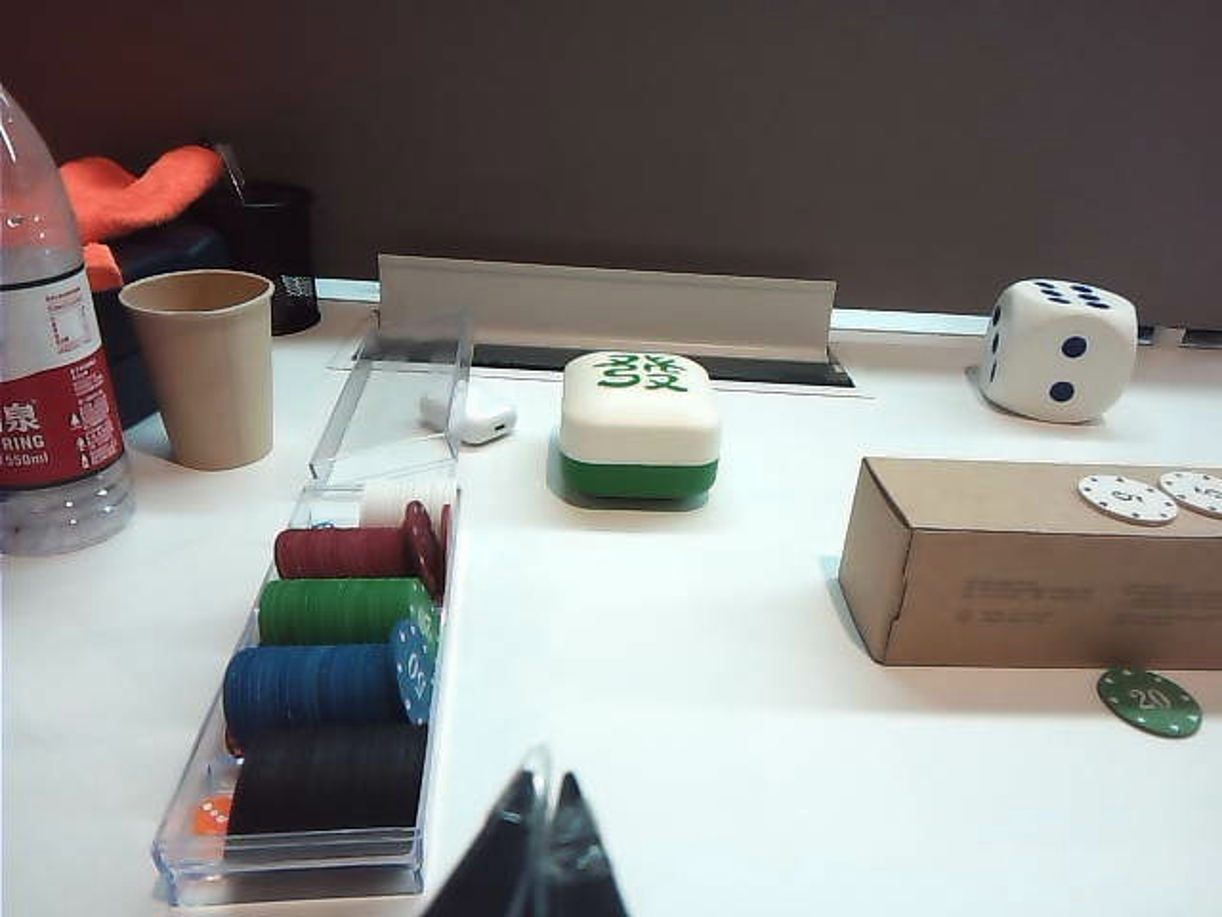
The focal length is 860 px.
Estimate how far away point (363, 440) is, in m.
0.511
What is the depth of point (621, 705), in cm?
33.6
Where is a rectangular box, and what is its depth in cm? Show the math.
Pixel: (1041, 558)
Endpoints: (1029, 666), (1033, 462)
Span in pixels = √((1033 − 1029)² + (666 − 462)²) = 204 px
True span ≈ 9.0 cm
Depth = focal length × true span ÷ span in pixels = 860 × 9.0 ÷ 204 = 37.9 cm
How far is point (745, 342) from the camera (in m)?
0.714
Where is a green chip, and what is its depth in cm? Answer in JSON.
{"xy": [1146, 702], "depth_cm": 35.5}
